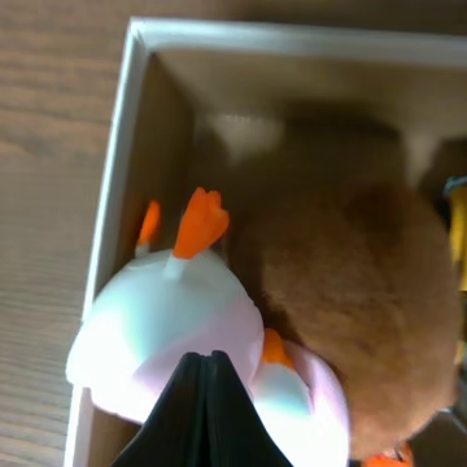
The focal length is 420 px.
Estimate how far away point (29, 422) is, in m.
0.242
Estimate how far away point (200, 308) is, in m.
0.115
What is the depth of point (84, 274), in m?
0.235
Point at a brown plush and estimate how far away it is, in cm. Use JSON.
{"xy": [340, 263], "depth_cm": 13.3}
